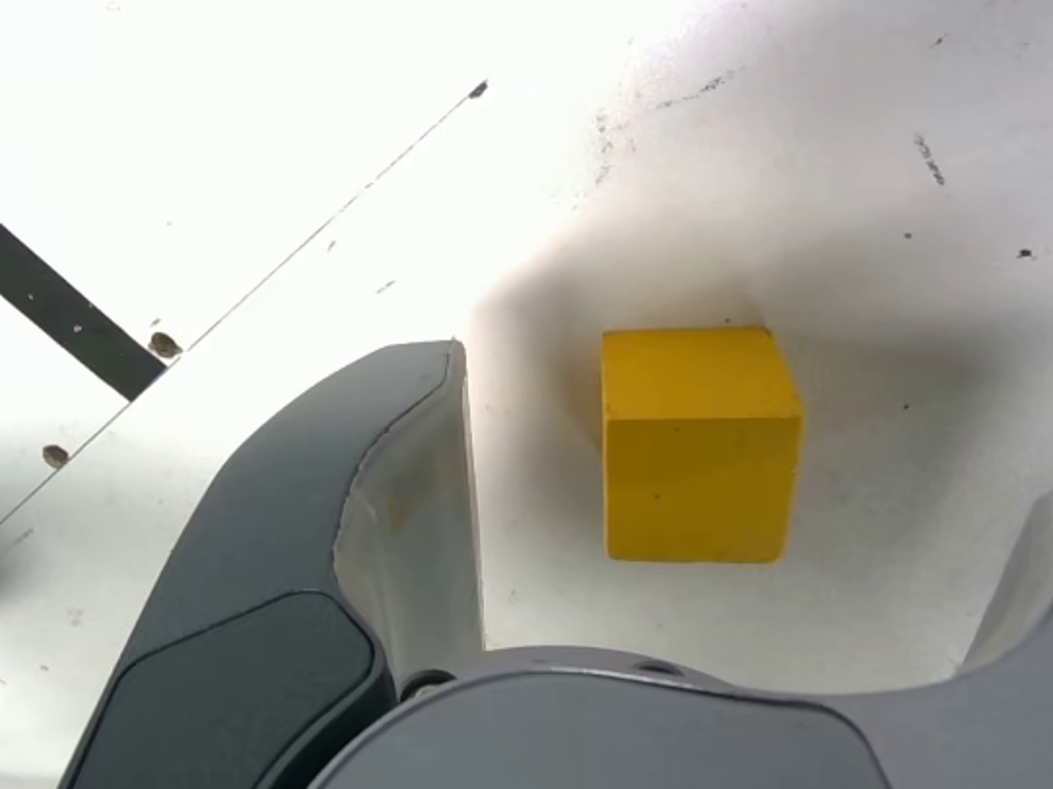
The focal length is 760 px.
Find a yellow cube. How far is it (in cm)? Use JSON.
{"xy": [700, 444], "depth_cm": 15.7}
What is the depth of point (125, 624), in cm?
28.7
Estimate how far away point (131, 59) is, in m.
0.17
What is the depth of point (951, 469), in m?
0.20
